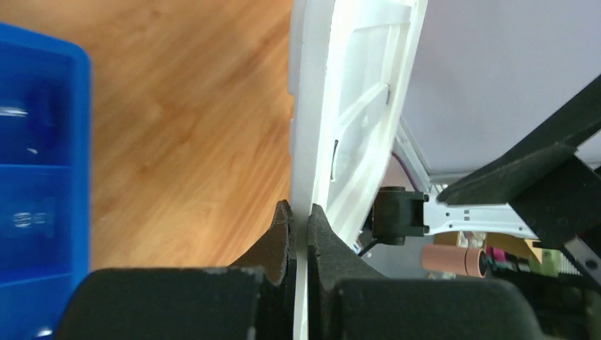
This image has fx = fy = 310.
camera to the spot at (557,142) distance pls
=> about 16.7 centimeters
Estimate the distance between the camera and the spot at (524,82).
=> about 55.9 centimeters
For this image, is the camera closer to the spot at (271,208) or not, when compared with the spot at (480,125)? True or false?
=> true
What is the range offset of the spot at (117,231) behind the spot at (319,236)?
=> about 21.4 centimeters
